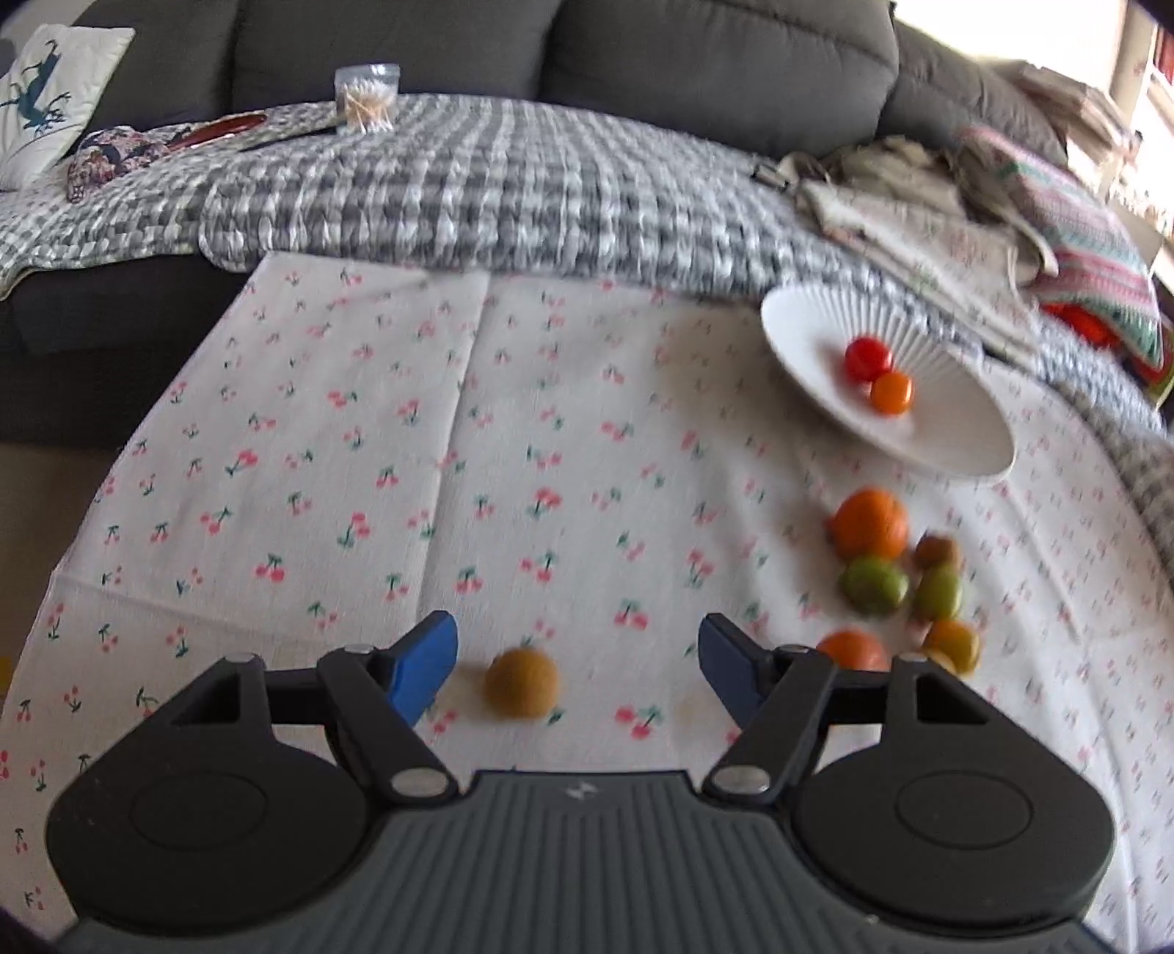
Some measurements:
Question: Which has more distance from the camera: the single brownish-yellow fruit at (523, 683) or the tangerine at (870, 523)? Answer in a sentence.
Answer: Between the tangerine at (870, 523) and the single brownish-yellow fruit at (523, 683), the more distant from the lens is the tangerine.

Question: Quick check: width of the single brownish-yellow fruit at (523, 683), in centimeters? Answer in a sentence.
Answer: The true width of the single brownish-yellow fruit at (523, 683) is 2.7 centimeters.

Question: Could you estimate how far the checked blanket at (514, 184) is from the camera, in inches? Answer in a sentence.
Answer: The checked blanket at (514, 184) is at a depth of 15.5 inches.

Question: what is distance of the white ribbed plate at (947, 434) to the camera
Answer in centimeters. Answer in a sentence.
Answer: Seen from the camera, the white ribbed plate at (947, 434) lies at a depth of 34.0 centimeters.

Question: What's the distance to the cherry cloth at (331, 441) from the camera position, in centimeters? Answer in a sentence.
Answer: From where the picture was taken, the cherry cloth at (331, 441) is about 26.3 centimeters away.

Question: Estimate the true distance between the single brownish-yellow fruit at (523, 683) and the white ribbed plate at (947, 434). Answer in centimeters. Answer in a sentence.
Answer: As the crow flies, the single brownish-yellow fruit at (523, 683) to the white ribbed plate at (947, 434) is 35.3 centimeters.

